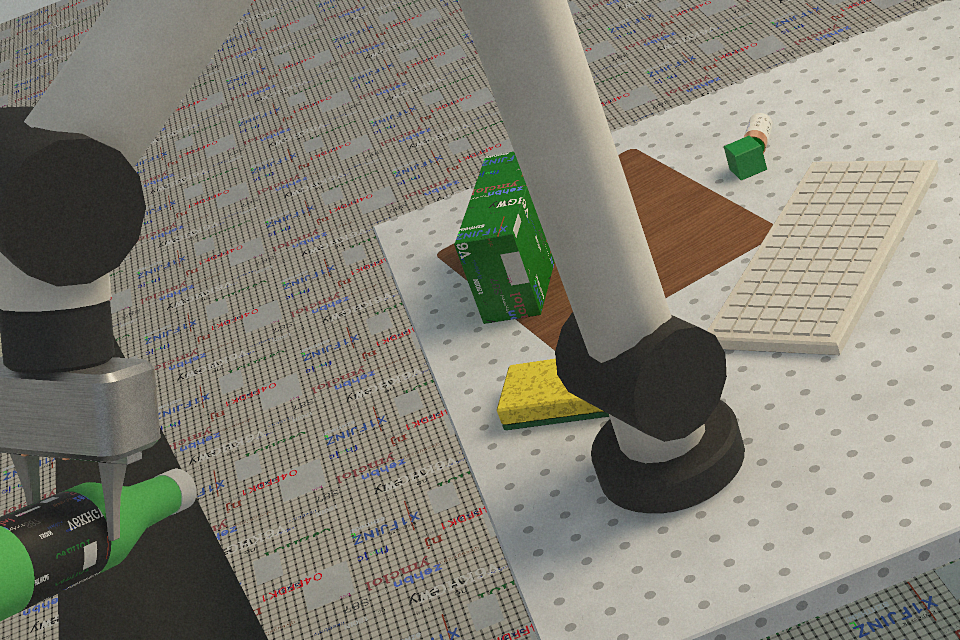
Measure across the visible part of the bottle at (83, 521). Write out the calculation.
Actual size: about 5.8 cm
Edges: (68, 489), (106, 569)
Size in the image = sqrt((106 - 68)^2 + (569 - 489)^2) = 89 px
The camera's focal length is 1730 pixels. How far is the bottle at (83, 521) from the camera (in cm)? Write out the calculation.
Depth = focal length * actual size / size in the image = 1730 * 5.8 / 89 = 112.7 cm
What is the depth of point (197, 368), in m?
3.627
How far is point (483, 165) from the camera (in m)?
1.793
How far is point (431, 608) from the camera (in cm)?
276.2
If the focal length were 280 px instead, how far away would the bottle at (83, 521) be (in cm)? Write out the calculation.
Depth = focal length * actual size / size in the image = 280 * 5.8 / 89 = 18.2 cm
